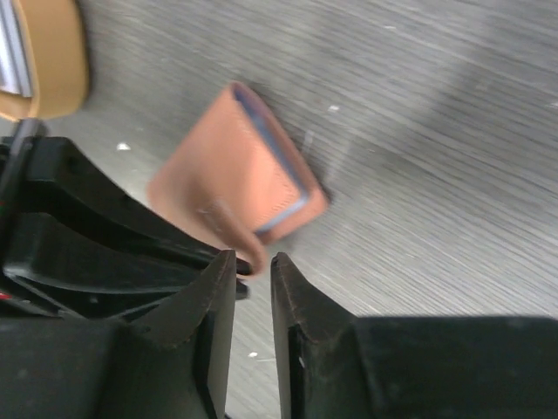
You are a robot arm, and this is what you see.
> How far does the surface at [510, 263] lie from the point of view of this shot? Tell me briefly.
Estimated at 16.6 centimetres.
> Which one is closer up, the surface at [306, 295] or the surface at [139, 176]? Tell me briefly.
The surface at [306, 295], I think.
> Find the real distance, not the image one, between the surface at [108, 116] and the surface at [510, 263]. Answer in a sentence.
They're about 26.6 centimetres apart.
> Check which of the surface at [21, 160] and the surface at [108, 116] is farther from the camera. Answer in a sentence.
The surface at [108, 116] is more distant.
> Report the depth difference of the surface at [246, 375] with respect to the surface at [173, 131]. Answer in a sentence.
The surface at [246, 375] is 5.7 centimetres farther back.
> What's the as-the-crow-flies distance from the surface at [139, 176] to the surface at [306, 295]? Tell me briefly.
Straight line: 21.9 centimetres.
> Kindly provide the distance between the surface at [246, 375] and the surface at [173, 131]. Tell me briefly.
Close to 19.8 centimetres.
